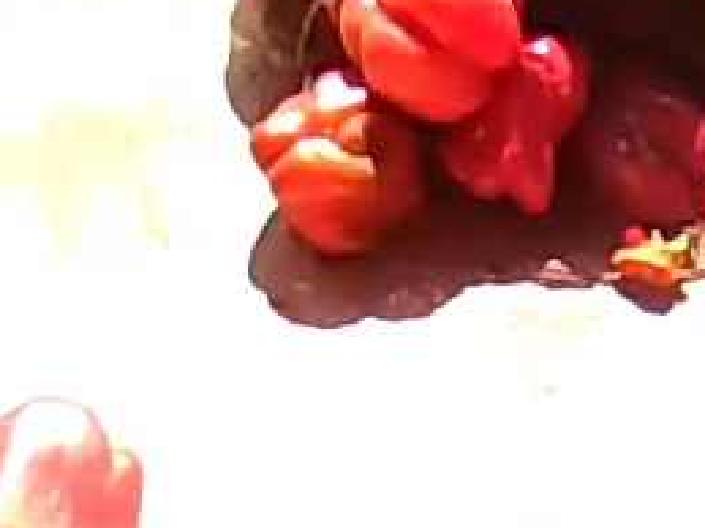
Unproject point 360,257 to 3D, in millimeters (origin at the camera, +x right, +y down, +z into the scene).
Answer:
(6, -4, 1010)

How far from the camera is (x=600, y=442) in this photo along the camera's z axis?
90.6 centimetres

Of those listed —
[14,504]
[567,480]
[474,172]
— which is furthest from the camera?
[474,172]

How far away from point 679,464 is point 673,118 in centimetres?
24.1

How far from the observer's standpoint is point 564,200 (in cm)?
100.4

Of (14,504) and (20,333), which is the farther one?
(20,333)

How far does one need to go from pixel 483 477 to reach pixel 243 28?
1.493 feet

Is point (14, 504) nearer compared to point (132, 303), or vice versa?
point (14, 504)

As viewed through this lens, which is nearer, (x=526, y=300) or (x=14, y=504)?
(x=14, y=504)

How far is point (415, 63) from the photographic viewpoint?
3.084 feet

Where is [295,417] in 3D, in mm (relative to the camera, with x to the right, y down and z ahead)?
(-35, 95, 940)

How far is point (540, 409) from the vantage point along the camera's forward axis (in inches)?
36.39

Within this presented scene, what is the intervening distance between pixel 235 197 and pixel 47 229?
0.431ft

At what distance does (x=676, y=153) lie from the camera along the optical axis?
0.989m

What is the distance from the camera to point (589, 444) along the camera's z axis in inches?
35.62

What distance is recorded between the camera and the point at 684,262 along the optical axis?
38.83 inches

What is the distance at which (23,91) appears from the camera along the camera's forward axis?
116.2 cm

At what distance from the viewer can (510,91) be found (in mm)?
976

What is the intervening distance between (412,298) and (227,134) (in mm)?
199

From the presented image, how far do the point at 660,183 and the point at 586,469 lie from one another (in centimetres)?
21.1

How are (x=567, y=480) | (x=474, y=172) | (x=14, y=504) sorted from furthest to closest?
(x=474, y=172), (x=567, y=480), (x=14, y=504)

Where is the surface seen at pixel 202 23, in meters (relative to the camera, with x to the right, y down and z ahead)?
(-0.115, -0.185, 1.196)

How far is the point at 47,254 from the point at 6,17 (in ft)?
0.854
